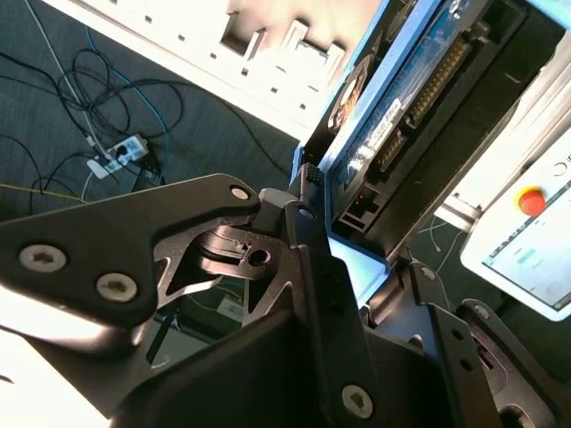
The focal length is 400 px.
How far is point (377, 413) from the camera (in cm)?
6.8
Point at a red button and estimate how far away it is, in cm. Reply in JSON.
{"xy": [532, 203], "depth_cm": 48.7}
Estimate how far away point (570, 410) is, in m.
0.10
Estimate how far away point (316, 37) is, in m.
0.44
